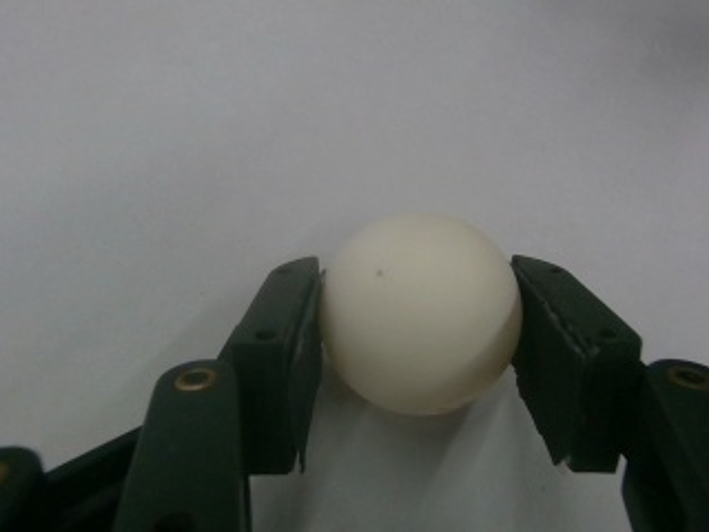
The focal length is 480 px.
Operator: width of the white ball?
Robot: Best guess: 3.5cm.
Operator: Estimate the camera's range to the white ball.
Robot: It's 7.1cm away.
